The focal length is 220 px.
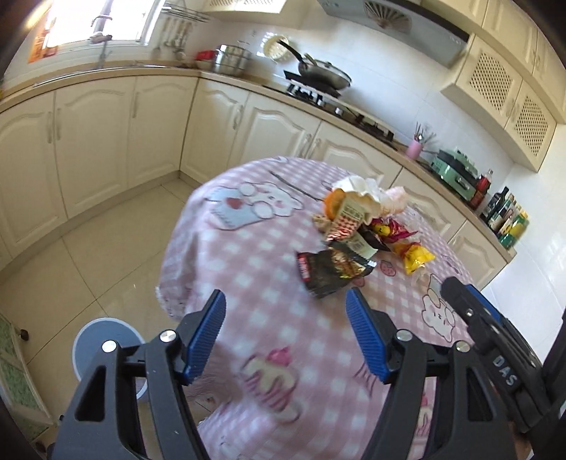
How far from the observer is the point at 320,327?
159 millimetres

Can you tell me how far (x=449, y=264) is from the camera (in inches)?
13.99

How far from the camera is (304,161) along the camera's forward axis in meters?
0.435

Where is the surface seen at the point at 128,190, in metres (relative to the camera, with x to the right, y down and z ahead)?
(-0.937, -0.278, 1.035)

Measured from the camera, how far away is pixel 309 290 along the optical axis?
0.168 metres

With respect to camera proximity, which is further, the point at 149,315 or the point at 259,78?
the point at 259,78

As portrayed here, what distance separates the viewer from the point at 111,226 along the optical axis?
0.900 meters

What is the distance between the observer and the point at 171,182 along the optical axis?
1.359 m

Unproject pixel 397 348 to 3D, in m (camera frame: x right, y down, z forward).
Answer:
(0.044, 0.044, 0.069)

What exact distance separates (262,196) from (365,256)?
0.147 m

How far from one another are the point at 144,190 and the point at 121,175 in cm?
24.6

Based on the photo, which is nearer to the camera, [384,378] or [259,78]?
[384,378]

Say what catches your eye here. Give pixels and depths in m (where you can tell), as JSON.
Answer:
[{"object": "cream base cabinets", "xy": [96, 142]}, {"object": "blue trash bin", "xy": [103, 340]}, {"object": "dark snack wrapper", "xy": [333, 271], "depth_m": 0.192}]

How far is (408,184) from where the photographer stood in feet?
2.692

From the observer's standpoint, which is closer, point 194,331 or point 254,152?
point 194,331

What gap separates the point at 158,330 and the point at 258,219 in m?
0.748

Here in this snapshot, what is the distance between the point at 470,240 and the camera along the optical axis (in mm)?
768

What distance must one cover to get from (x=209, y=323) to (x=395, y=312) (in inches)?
7.54
